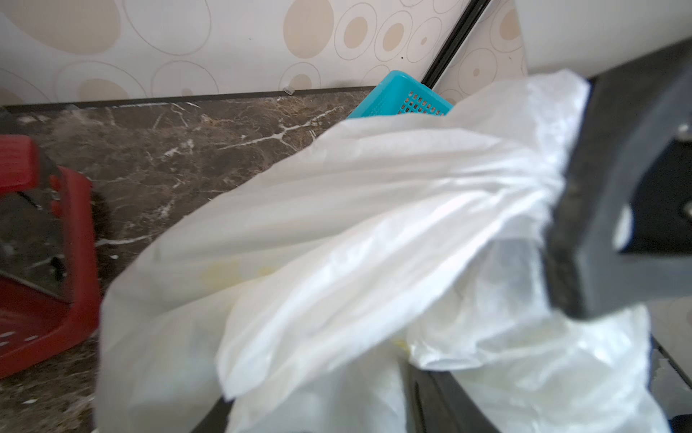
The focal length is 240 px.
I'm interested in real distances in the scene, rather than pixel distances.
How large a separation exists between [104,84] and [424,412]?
0.534m

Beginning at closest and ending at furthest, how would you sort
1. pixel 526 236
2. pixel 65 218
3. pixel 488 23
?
pixel 526 236
pixel 65 218
pixel 488 23

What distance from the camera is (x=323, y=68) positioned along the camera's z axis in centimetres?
54.0

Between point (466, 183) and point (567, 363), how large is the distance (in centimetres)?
5.6

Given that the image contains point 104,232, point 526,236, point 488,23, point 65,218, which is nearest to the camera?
point 526,236

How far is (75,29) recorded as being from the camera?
305 millimetres

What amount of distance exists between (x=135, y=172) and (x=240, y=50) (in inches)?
10.25

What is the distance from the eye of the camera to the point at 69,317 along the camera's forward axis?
201 mm

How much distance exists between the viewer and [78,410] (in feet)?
0.677

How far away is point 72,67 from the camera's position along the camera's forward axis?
1.080 ft

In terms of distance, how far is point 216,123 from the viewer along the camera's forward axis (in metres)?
0.399

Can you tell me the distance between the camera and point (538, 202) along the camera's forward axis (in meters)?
0.047

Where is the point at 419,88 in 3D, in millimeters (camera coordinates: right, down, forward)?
(149, -231, 472)

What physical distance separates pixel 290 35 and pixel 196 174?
298mm

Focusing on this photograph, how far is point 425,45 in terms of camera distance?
0.643 metres

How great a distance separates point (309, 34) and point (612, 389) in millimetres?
562

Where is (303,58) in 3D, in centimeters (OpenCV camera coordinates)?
(-8.3, -30.3, 49.8)

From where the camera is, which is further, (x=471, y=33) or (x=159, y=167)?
(x=471, y=33)

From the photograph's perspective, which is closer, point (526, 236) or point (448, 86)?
point (526, 236)

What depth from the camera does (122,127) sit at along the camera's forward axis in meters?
0.341

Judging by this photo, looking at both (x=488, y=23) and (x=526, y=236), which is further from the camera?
(x=488, y=23)

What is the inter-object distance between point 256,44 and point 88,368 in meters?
0.473

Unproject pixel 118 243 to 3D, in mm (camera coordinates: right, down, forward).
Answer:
(-255, 30, 273)
